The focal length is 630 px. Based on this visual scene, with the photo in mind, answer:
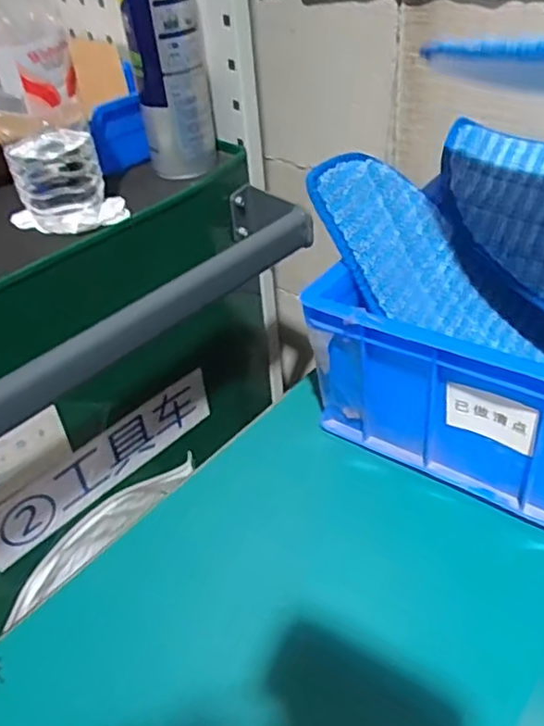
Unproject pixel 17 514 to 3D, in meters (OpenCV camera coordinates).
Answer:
(-0.231, 0.137, 0.577)

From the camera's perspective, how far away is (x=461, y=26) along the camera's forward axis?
528 mm

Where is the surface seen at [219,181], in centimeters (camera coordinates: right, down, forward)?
(-5.1, -17.8, 61.6)

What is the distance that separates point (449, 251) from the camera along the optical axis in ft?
1.683

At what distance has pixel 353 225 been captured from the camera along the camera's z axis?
1.445 ft

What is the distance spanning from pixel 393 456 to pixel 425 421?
0.046 m

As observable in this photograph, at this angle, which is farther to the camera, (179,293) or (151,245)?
(151,245)

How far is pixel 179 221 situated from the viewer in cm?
60.3

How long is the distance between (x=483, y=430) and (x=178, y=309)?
26.5 centimetres

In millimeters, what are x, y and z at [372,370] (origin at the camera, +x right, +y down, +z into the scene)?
(70, 5, 438)

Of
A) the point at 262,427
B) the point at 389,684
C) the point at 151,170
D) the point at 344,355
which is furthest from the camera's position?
the point at 151,170

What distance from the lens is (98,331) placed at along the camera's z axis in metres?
0.482

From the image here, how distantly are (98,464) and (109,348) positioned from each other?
0.601 ft

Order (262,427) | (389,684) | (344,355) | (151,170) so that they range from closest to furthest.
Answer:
(389,684) → (344,355) → (262,427) → (151,170)

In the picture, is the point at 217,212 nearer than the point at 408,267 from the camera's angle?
No

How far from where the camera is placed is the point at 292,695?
0.354m

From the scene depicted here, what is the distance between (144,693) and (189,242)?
0.410m

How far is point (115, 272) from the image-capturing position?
0.574 metres

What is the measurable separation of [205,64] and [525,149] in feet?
1.007

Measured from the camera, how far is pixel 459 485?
441 mm

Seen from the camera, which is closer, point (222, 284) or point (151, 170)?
point (222, 284)

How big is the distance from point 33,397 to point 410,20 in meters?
0.459

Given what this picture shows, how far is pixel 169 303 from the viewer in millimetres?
521
